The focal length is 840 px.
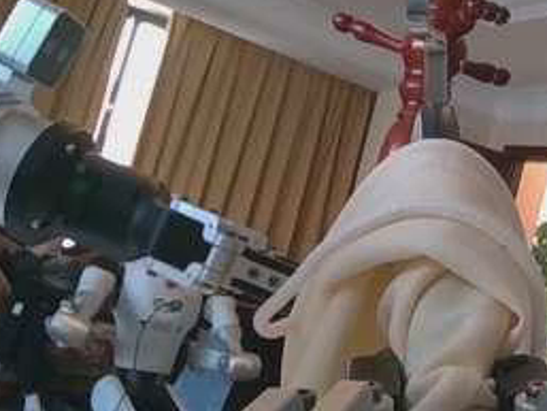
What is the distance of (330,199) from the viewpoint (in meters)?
5.906

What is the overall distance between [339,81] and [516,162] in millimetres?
1398

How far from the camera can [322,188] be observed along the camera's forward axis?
19.466ft

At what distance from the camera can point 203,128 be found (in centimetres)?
558.2

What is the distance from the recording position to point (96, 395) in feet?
9.126

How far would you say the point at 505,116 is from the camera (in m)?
5.722

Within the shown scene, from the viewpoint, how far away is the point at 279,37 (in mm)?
5102

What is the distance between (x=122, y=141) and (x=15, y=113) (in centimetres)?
500.3

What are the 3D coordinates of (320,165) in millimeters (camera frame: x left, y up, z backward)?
(-342, 287, -5921)

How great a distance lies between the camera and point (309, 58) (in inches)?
212.54

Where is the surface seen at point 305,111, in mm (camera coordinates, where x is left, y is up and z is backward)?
(-234, 658, -5868)

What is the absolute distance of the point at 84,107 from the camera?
5.233 metres

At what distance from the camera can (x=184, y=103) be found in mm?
5523

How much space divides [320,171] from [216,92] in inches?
36.36

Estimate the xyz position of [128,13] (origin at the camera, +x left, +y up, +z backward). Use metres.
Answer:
(0.889, 1.204, -5.378)
